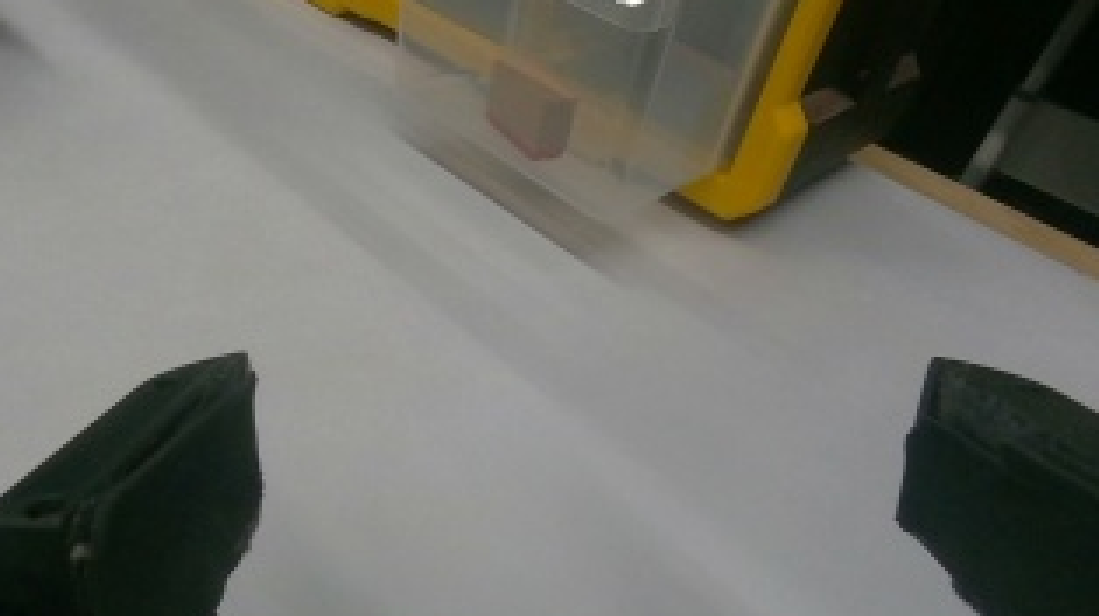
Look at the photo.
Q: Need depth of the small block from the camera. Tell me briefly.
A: About 0.258 m from the camera.
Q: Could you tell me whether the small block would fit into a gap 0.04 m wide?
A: yes
